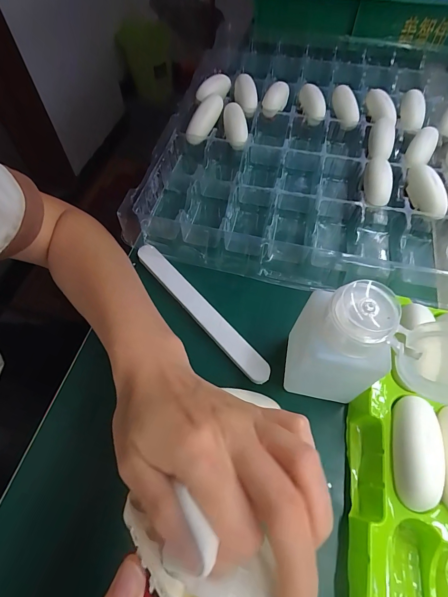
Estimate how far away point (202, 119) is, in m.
0.386
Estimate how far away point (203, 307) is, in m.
0.289
